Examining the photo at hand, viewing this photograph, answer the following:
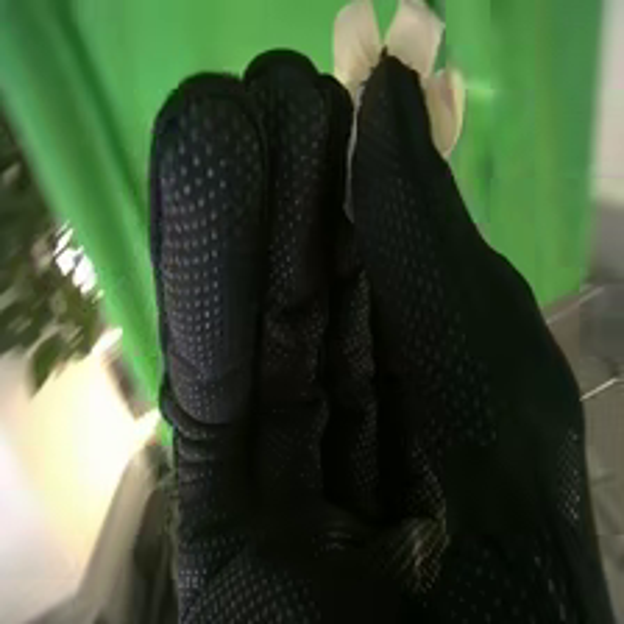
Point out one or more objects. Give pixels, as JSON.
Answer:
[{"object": "green cloth", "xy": [550, 140]}, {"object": "pale flower", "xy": [413, 40]}]

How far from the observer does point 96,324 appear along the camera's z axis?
2.211 meters
